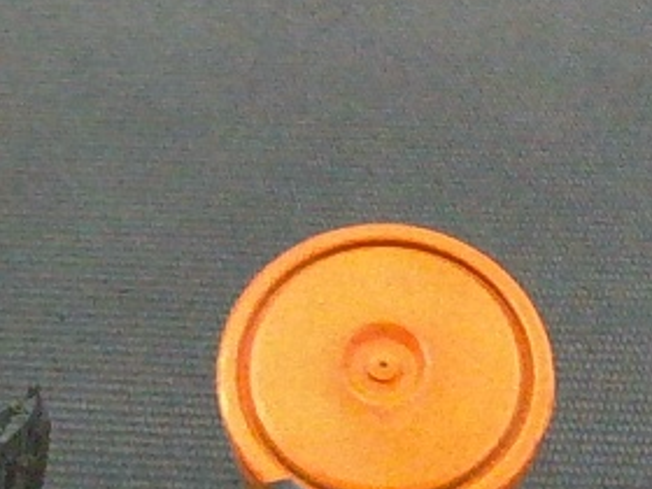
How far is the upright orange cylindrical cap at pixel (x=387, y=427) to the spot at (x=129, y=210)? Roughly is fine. 142 mm
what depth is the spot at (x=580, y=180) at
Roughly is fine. 249 mm
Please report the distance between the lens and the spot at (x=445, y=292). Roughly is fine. 131 mm
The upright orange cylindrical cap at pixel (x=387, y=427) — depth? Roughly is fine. 119 mm
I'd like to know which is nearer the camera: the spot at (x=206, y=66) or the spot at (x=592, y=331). The spot at (x=592, y=331)
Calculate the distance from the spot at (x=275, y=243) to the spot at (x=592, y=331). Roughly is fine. 80 mm
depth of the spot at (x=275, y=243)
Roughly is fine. 237 mm
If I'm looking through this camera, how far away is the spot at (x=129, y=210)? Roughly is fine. 244 mm
